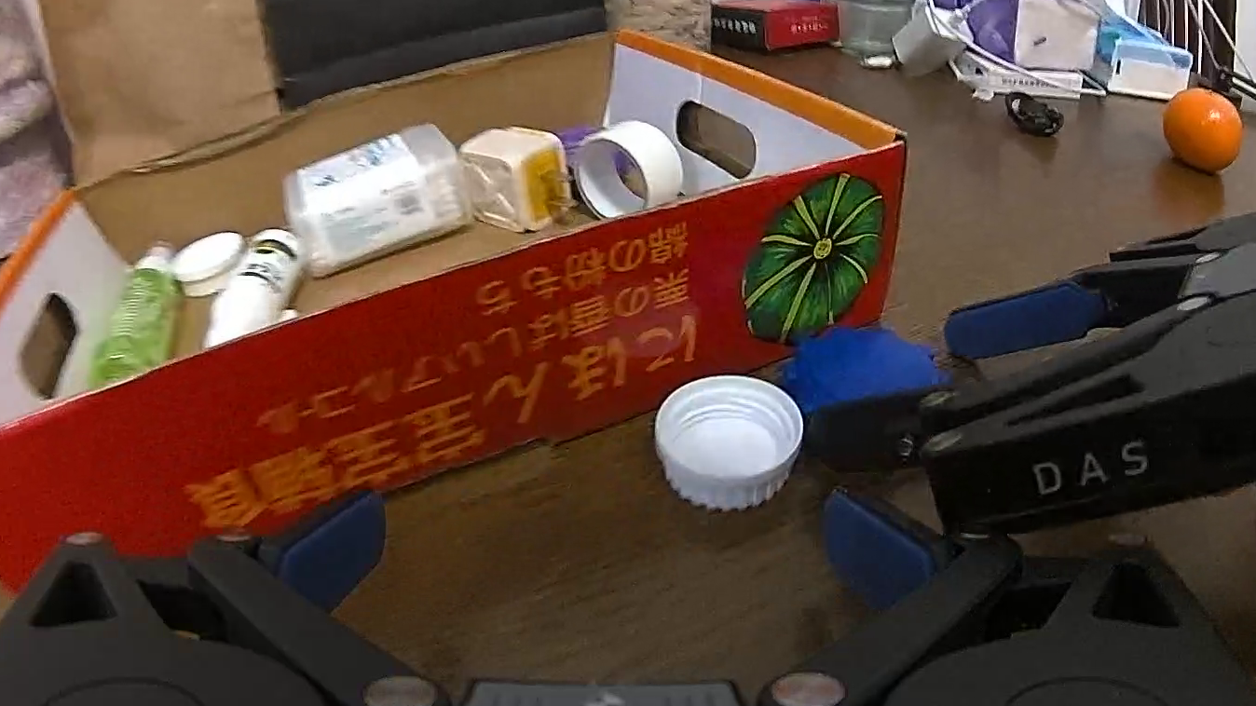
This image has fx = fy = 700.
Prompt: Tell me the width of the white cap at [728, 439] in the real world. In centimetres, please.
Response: 3.9 cm

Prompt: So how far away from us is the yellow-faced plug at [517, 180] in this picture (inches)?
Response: 12.0 in

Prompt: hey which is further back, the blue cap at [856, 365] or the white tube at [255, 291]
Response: the white tube

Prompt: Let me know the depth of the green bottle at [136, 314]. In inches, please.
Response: 9.7 in

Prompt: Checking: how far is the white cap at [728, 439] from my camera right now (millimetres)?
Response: 184 mm

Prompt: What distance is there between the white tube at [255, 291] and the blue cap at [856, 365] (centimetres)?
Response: 22.6 cm

